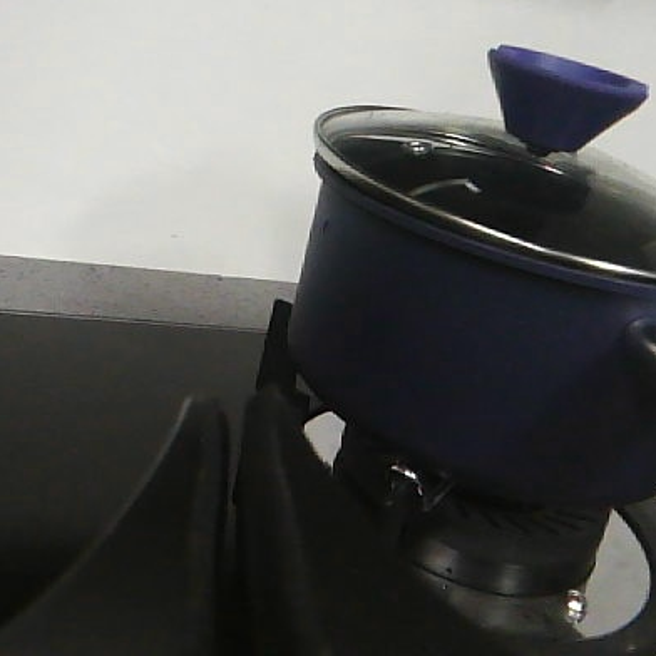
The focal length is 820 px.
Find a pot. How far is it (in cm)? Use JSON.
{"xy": [522, 312], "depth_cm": 25.1}
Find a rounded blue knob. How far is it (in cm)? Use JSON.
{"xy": [559, 102], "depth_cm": 28.4}
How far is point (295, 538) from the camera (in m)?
0.077
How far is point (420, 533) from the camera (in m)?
0.308
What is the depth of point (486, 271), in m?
0.253
